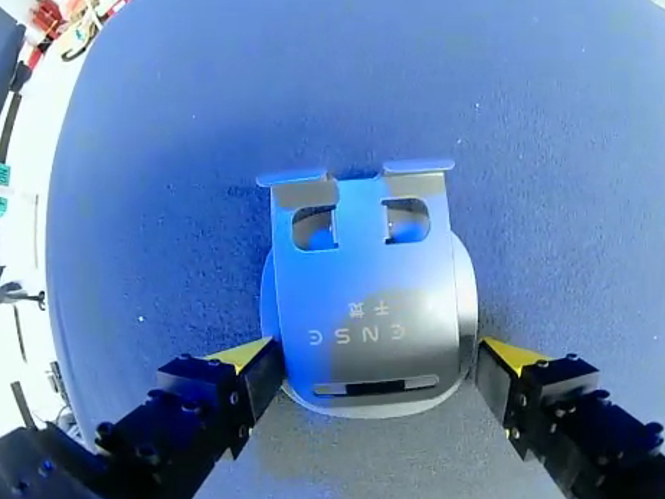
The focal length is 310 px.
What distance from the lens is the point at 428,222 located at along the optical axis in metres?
0.097

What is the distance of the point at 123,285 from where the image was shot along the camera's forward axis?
0.126 m

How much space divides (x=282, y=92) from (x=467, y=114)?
0.261 ft

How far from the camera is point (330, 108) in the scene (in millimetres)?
116

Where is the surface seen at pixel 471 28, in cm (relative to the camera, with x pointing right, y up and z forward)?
(6.4, 11.0, 10.9)

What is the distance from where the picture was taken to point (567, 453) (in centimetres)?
4.1

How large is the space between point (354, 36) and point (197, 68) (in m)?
0.081

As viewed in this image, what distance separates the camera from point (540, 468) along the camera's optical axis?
0.319ft

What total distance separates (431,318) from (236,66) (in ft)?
0.453

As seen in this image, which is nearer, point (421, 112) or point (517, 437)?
point (517, 437)

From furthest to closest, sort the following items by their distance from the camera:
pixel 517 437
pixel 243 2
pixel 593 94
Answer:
pixel 243 2 > pixel 593 94 > pixel 517 437

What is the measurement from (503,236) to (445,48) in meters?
0.090

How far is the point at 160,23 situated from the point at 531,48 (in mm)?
223

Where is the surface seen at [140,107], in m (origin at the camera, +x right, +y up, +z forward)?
(-0.109, 0.074, 0.130)

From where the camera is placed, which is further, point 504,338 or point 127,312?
point 127,312

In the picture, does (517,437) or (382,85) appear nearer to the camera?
(517,437)

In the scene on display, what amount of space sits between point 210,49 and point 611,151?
21.3cm

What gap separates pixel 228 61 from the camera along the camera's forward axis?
0.123 m

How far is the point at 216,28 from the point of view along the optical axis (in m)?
0.126

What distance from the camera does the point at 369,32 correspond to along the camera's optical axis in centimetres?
11.5

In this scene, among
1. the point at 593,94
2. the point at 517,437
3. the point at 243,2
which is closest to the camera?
the point at 517,437

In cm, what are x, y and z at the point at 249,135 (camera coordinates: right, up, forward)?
(-3.6, 4.7, 11.9)

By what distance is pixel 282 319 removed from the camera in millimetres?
97
